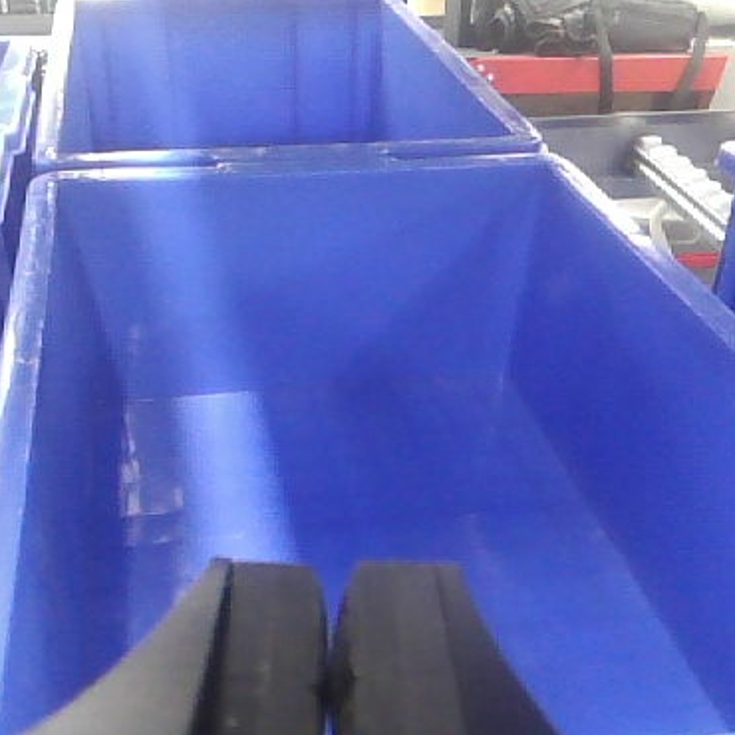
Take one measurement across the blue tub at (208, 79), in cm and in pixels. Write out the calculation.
True size ≈ 35.4 cm
Edge pixels: (43, 86), (472, 70)
Size in pixels = √((472 - 43)² + (86 - 70)²) = 429 px
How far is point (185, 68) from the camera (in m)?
1.070
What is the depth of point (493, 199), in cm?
66.8
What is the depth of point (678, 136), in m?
1.188
